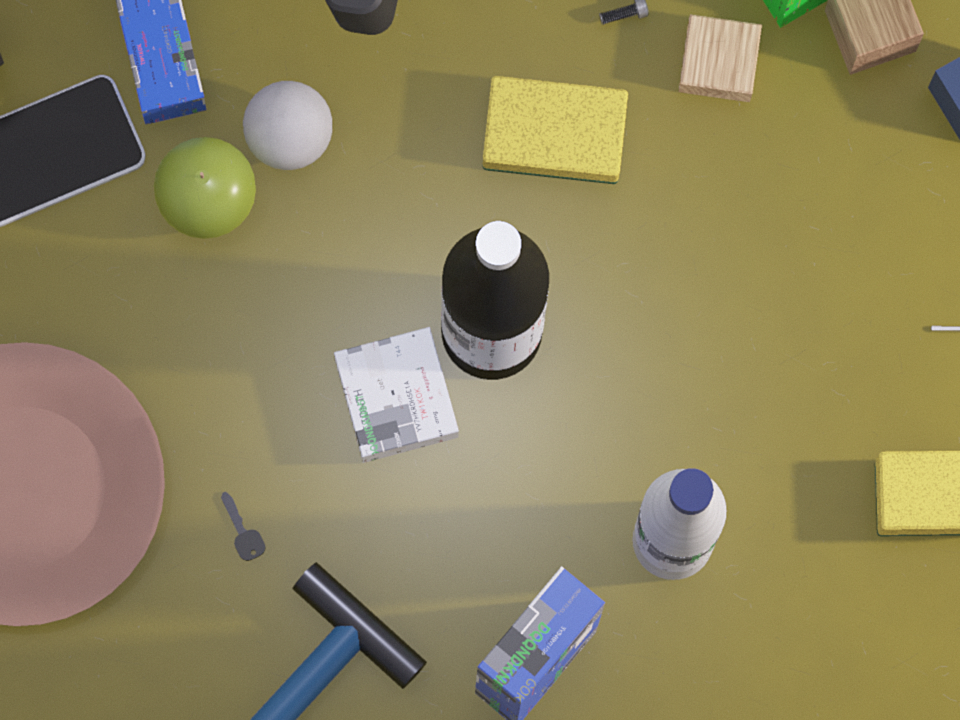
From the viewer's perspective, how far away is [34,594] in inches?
124.13

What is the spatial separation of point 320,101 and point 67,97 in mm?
197

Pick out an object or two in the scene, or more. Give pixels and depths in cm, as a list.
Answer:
- box (538, 646): 299.6 cm
- sponge (555, 130): 320.6 cm

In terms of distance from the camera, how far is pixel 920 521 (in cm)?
314.7

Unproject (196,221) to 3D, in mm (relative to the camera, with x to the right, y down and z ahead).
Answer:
(-209, -102, 3163)

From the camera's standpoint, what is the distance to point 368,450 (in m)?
3.16

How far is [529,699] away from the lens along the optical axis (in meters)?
3.04

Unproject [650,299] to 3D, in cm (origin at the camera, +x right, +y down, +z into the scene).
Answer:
(12.8, -4.5, 321.4)

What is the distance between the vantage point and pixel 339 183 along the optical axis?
322.8 cm

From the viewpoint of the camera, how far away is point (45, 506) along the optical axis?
3.17m

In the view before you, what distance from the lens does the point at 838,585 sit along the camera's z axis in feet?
10.41

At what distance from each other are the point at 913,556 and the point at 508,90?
0.46m

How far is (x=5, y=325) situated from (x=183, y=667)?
0.29 metres

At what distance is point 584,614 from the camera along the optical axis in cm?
300.0

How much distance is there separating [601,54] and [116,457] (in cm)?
47.8

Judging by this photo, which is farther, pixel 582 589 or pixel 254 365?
pixel 254 365

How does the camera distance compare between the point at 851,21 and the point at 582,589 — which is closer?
the point at 582,589
